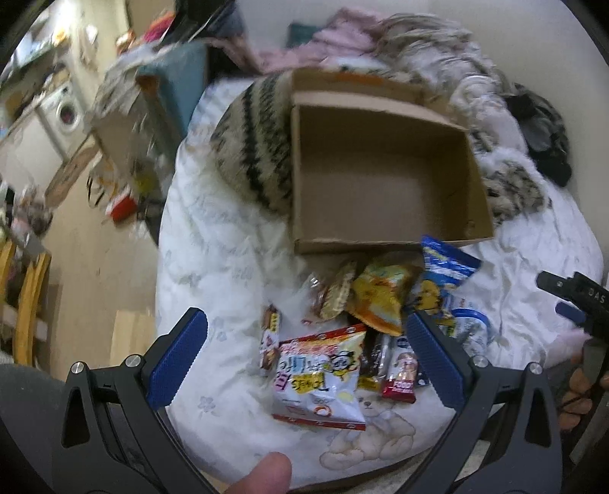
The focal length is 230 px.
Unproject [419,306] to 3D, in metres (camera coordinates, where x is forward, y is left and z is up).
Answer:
(0.231, -0.125, -0.069)

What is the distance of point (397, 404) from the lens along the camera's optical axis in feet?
0.690

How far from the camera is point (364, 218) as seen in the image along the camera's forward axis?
0.346m

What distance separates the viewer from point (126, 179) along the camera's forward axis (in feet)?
2.005

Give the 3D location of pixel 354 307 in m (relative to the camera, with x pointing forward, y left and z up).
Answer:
(0.259, -0.055, -0.074)

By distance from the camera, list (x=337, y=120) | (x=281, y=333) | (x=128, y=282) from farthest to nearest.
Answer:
(x=128, y=282)
(x=337, y=120)
(x=281, y=333)

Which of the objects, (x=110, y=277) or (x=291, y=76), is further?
(x=110, y=277)

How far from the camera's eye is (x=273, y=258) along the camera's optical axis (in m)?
0.317

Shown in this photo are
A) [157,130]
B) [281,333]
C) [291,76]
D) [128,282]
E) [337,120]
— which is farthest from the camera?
[128,282]

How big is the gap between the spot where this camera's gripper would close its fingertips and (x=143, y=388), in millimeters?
96

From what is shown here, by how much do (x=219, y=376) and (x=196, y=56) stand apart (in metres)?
0.836

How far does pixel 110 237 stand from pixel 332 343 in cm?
119.7

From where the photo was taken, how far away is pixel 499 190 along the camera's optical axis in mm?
323

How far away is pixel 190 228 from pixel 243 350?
208 mm

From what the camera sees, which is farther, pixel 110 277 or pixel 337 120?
pixel 110 277

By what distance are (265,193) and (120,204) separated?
989mm

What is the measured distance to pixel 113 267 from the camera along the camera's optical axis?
790 mm

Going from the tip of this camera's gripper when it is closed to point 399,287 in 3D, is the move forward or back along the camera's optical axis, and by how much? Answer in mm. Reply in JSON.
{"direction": "forward", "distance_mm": 115}

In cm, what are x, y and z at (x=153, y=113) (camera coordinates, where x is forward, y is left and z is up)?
(39.5, 35.2, 30.2)

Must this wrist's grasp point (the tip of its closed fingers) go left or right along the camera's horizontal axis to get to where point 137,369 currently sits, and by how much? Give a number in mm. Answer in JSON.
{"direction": "left", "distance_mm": 57}

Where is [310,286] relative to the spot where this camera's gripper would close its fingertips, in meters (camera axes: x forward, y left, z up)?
(0.166, -0.006, -0.020)

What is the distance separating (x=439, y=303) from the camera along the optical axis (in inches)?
8.29

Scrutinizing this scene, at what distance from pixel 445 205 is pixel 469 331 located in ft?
0.776

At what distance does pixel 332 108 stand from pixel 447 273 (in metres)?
0.245

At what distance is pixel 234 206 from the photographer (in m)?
0.360

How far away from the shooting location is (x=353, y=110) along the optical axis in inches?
10.74

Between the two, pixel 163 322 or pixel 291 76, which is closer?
pixel 163 322
